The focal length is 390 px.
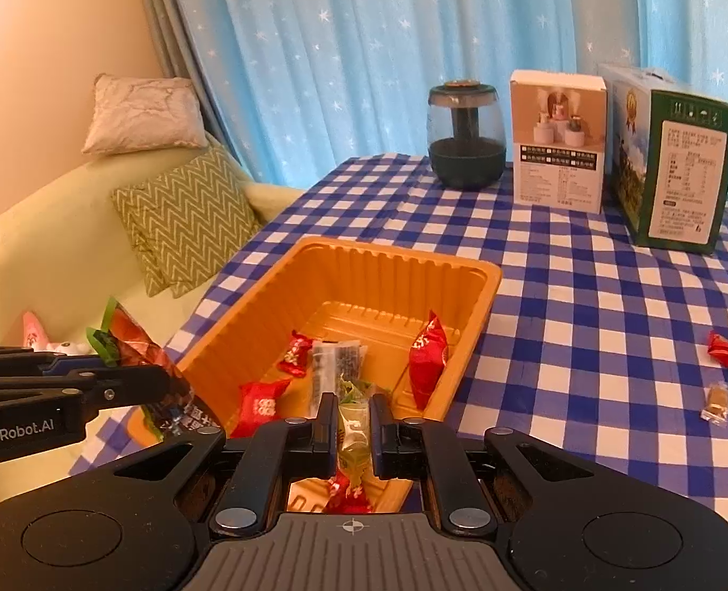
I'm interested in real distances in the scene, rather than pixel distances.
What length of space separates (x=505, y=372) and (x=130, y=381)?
283mm

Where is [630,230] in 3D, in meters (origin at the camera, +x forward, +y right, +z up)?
(0.434, 0.350, 0.087)

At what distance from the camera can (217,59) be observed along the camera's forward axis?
3.717 ft

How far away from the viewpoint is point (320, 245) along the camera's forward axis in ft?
1.35

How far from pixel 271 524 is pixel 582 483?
56mm

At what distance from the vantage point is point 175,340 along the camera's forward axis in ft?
1.40

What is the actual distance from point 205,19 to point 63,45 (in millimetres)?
588

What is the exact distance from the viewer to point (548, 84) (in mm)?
421

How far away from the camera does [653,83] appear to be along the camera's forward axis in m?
0.33

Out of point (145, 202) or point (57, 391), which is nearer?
point (57, 391)

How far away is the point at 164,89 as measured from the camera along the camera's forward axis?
1.17 m

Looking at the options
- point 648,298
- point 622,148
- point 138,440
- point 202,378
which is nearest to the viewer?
point 138,440

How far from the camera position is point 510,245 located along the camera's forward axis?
46.2 centimetres

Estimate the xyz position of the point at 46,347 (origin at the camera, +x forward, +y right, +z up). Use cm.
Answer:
(88.3, -92.3, -14.4)

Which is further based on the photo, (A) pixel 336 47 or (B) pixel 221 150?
(B) pixel 221 150

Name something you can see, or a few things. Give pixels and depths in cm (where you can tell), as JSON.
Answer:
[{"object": "loose red candy", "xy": [725, 349]}, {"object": "orange tray", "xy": [406, 258], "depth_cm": 36.8}, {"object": "yellow-green candy packet", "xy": [353, 434]}, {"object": "small brown candy", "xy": [715, 401]}]

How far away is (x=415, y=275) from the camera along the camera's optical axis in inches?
14.59

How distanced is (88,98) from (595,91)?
5.177ft
